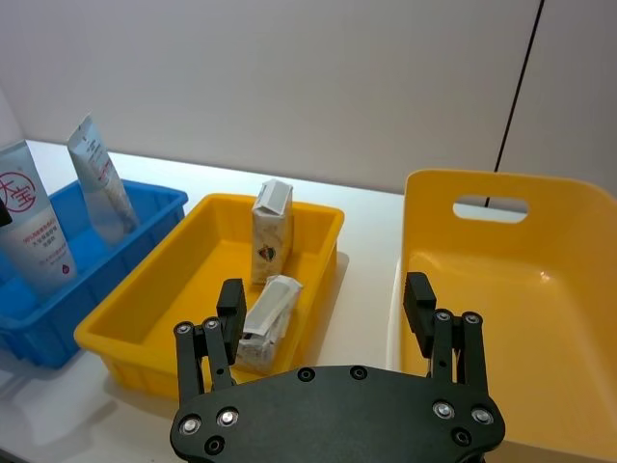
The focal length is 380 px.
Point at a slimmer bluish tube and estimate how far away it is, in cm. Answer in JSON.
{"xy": [97, 177], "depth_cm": 40.6}
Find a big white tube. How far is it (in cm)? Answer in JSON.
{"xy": [34, 225], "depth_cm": 35.9}
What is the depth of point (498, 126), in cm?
52.2
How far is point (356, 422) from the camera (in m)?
0.102
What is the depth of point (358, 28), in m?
0.503
